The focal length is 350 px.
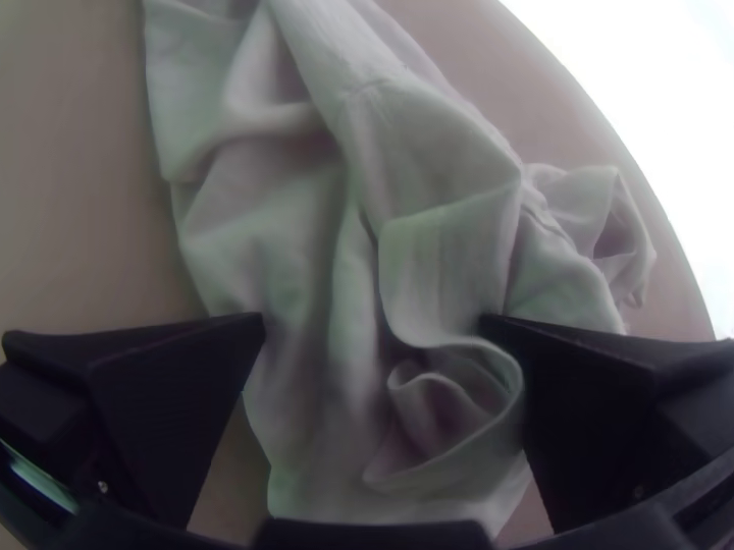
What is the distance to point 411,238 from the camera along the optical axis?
9.2 cm

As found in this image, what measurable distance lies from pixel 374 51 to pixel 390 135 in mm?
39

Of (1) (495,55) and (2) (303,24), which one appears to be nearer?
(2) (303,24)

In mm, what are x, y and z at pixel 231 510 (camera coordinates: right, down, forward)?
(-53, 96, 108)

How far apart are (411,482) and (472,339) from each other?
4.4 cm

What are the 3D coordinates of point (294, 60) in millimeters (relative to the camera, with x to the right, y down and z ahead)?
(-27, -77, 108)

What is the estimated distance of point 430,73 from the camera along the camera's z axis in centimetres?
14.6

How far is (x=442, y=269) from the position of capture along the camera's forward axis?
9.3 centimetres

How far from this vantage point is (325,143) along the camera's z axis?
4.33 inches

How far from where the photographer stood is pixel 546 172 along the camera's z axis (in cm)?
12.1

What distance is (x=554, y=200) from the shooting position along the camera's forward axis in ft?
0.371

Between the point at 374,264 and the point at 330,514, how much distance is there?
3.17 inches

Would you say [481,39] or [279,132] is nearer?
[279,132]

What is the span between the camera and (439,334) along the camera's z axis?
0.304ft

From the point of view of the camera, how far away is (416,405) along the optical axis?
0.288 ft

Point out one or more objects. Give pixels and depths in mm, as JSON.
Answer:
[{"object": "t-shirt", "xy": [435, 152], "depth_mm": 93}]
